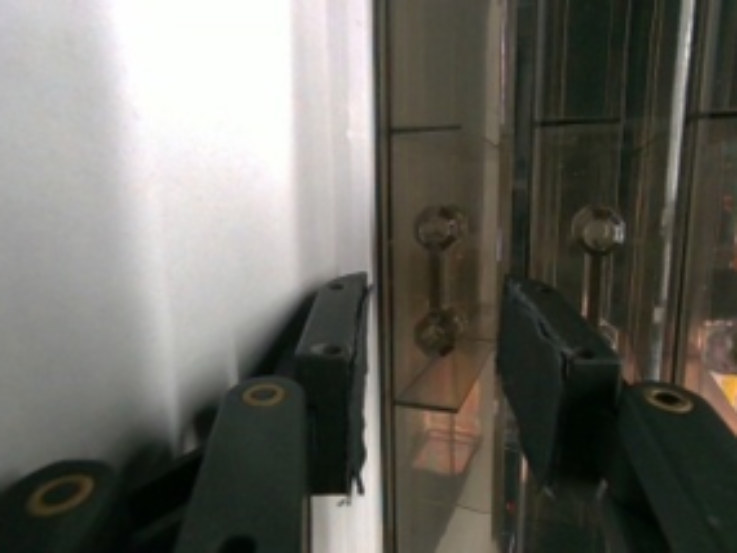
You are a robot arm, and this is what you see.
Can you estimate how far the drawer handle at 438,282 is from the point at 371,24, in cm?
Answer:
6.4 centimeters
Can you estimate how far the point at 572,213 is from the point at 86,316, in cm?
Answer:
9.6 centimeters
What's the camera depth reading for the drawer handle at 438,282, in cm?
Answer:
12.1 centimeters
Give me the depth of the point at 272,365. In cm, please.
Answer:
8.0 centimeters
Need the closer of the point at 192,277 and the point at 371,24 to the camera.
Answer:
the point at 192,277
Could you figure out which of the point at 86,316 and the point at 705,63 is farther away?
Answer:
the point at 705,63
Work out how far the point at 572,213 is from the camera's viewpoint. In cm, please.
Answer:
11.1 centimeters
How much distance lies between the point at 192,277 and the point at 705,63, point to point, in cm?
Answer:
10.6 centimeters
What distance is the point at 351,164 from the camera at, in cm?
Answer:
11.5 centimeters
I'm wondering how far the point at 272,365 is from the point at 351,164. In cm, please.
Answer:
5.4 centimeters
